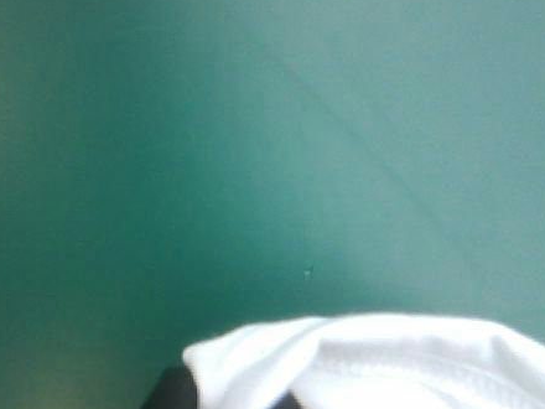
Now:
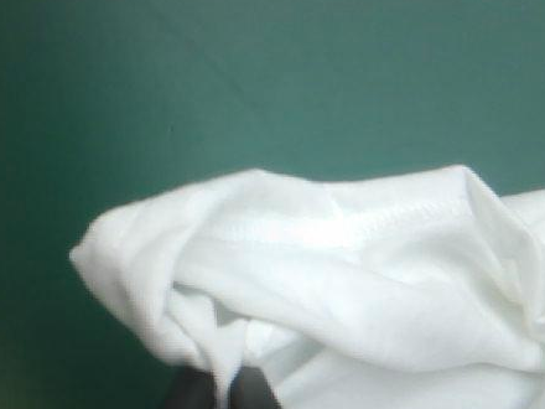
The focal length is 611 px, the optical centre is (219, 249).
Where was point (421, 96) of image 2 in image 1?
out of view
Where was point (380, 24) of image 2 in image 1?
out of view
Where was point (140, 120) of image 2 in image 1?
[256, 259]
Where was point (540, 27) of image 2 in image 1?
out of view
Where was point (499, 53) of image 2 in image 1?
out of view
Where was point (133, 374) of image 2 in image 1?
out of view
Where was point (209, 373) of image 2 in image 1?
on the gripper
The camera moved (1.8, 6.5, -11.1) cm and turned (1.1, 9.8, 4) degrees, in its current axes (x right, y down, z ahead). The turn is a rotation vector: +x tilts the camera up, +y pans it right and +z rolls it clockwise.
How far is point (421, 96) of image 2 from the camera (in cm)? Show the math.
In image 1: out of view, so can't triangulate
Depth ≈ 28.5 cm
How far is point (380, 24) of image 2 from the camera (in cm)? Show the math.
In image 1: out of view, so can't triangulate
Depth ≈ 28.5 cm
